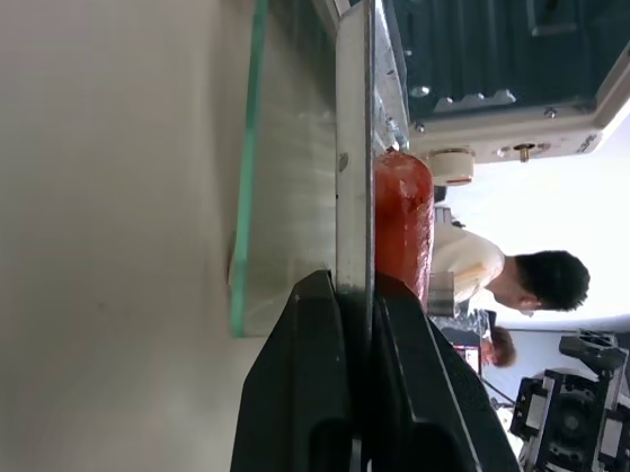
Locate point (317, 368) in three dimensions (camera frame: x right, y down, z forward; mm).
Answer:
(0, 19, 62)

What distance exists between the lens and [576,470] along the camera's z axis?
252 mm

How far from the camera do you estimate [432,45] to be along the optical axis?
34.9 centimetres

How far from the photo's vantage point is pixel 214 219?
6.33 inches

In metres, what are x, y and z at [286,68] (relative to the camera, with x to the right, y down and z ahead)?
(-0.013, -0.076, 0.203)

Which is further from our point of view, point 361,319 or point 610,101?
point 610,101

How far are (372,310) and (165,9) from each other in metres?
0.120

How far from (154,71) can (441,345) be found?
117mm

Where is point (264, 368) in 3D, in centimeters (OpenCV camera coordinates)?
(-0.8, 2.0, 6.6)

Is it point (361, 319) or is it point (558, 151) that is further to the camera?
point (558, 151)

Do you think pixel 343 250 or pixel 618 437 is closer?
pixel 343 250

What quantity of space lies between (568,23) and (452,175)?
13.1 cm

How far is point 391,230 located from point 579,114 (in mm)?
285

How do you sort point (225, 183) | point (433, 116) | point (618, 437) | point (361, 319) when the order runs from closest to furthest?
point (361, 319)
point (225, 183)
point (618, 437)
point (433, 116)

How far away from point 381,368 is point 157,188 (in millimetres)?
98

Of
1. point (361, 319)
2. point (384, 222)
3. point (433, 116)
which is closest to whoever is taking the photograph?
point (361, 319)

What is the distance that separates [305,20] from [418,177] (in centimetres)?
13.8

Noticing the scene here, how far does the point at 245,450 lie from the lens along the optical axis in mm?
58

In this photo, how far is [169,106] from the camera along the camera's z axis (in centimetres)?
14.1

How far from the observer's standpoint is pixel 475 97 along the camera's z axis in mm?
342

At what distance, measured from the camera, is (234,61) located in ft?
0.563

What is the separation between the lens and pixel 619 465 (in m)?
0.242

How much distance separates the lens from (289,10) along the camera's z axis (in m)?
0.197
